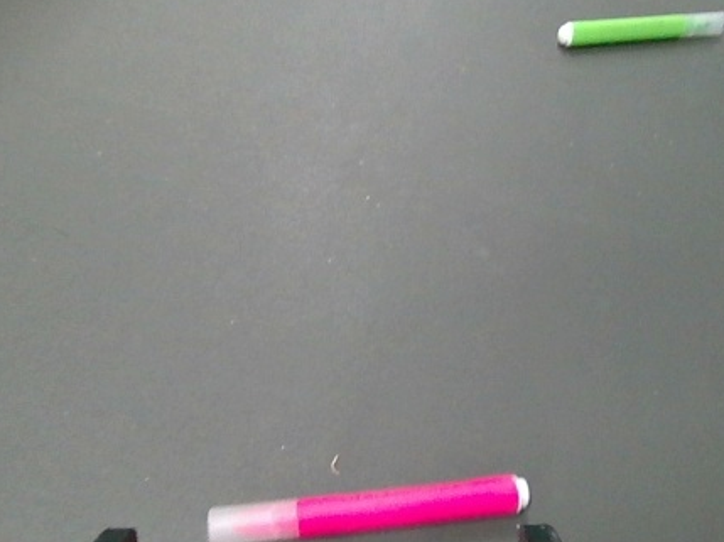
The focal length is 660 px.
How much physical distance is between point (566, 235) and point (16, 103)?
0.34 m

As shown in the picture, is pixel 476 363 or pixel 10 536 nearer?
pixel 10 536

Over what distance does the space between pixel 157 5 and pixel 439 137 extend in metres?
0.23

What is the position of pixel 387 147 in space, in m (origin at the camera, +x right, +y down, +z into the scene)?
(0.016, -0.074, 0.403)

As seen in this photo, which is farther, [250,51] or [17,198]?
[250,51]

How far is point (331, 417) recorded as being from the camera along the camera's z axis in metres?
0.29

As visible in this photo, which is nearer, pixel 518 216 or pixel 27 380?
pixel 27 380

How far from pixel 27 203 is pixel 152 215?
68 mm

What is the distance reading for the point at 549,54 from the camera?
0.47 metres

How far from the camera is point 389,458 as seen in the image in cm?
28.4

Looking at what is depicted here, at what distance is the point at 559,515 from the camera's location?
0.27 metres

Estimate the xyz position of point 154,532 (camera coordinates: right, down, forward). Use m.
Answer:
(-0.084, 0.106, 0.258)

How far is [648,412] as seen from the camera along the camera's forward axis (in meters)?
0.30

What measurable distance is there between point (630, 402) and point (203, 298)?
215mm

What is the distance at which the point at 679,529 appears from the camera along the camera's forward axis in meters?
0.27

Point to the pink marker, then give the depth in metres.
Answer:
(368,510), 0.262 metres

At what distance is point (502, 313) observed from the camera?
33.4 cm

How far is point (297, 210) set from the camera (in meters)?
0.37
